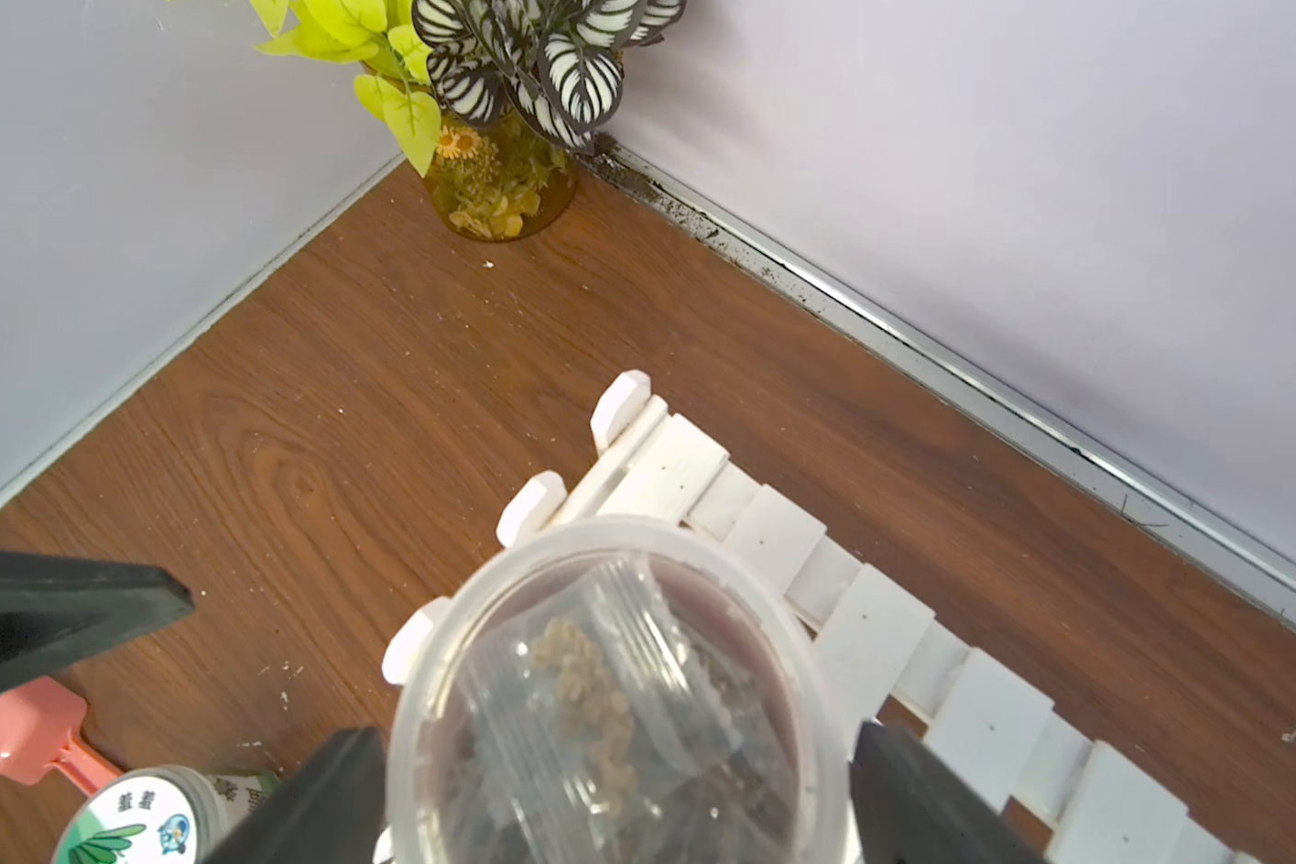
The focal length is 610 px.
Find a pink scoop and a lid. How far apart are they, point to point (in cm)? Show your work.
Pink scoop: pixel (18, 729), depth ≈ 40.5 cm
Lid: pixel (616, 760), depth ≈ 9.2 cm
Gap across the image ≈ 41.2 cm
Depth gap = 40.5 − 9.2 = 31.3 cm
Total distance = √(gap across the image² + depth gap²) = √(41.2² + 31.3²) = 51.7 cm
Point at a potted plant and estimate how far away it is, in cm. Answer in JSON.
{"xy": [488, 27], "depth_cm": 34.6}
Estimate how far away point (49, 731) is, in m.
0.414
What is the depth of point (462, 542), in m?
0.467
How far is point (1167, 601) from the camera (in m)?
0.410
